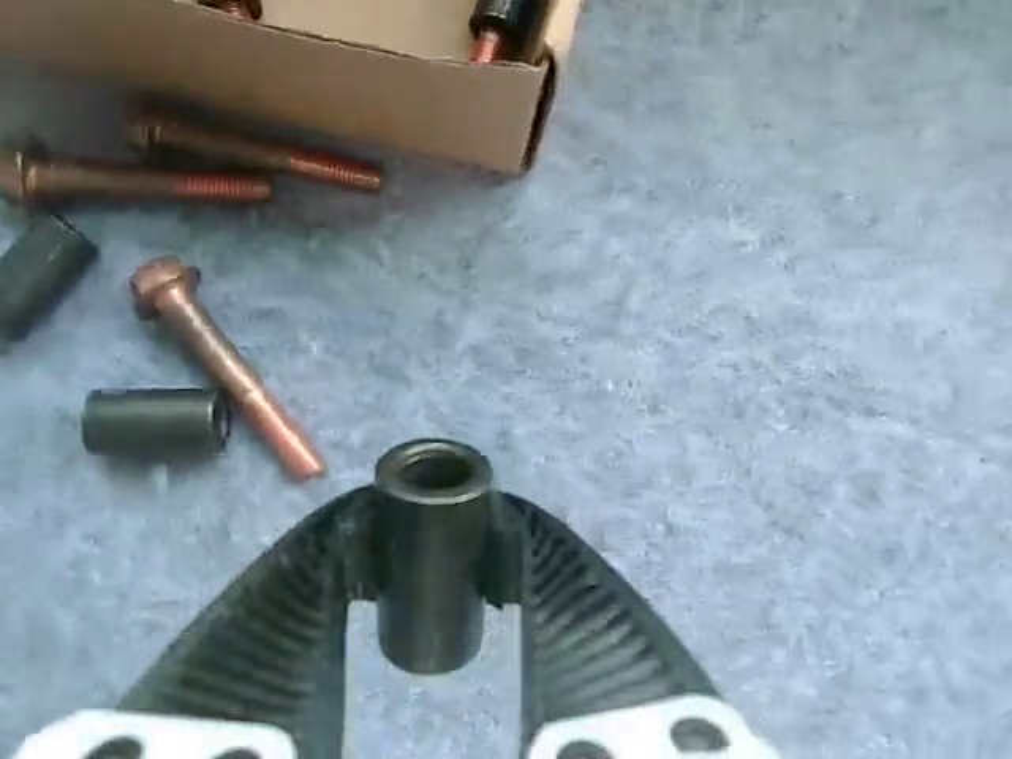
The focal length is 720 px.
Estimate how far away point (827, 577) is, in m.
0.208
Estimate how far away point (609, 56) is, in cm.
23.1
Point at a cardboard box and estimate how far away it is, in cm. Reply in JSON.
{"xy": [377, 71], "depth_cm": 17.7}
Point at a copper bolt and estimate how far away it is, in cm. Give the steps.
Pixel: (163, 285)
Edge pixels: (143, 266), (312, 446)
Span in the image = sqrt((312 - 143)^2 + (446 - 266)^2) = 247 px
Actual span: about 6.6 cm
Depth = focal length * actual span / span in the image = 720 * 6.6 / 247 = 19.2 cm
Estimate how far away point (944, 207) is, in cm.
23.0
